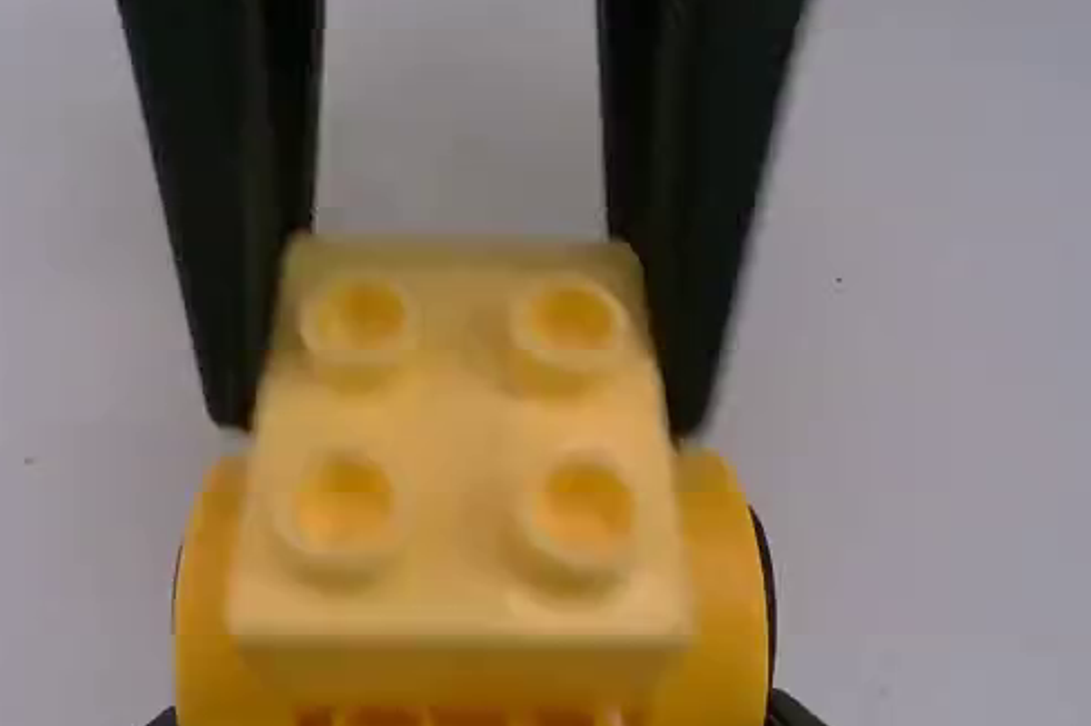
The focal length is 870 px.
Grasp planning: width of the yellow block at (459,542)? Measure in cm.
3.3
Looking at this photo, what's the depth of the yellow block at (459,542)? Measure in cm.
6.5
